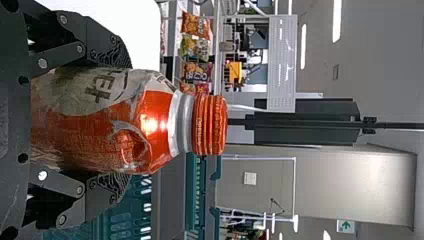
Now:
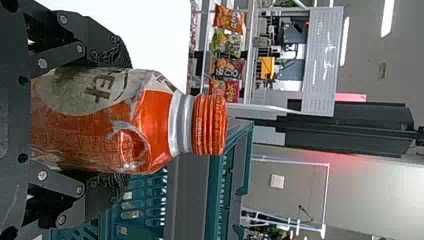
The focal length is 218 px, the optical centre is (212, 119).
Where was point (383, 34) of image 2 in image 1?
[334, 39]
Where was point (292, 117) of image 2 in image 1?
[259, 115]
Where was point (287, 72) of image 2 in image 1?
[254, 76]
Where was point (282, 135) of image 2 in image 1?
[251, 132]
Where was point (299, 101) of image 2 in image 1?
[264, 100]
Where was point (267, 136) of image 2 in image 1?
[238, 134]
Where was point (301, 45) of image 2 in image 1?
[265, 50]
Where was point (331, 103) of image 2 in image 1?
[292, 101]
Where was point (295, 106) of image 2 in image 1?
[261, 105]
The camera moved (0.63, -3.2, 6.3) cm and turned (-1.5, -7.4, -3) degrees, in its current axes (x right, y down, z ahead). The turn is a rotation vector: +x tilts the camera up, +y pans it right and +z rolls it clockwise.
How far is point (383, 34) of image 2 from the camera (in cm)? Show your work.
In image 1: (334, 39)
Lens distortion: small
Without the rotation = (334, 39) rotated by (1.5, 7.4, 3) degrees = (380, 33)
Parallax in x = 380 - 383 = -3 px, too small to triangulate
Depth ≈ 361.2 cm
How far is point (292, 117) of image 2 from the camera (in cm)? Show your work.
In image 1: (259, 115)
Lens distortion: small
Without the rotation = (259, 115) rotated by (1.5, 7.4, 3) degrees = (290, 112)
Parallax in y = 112 - 117 = -5 px, too small to triangulate
Depth ≈ 141.7 cm
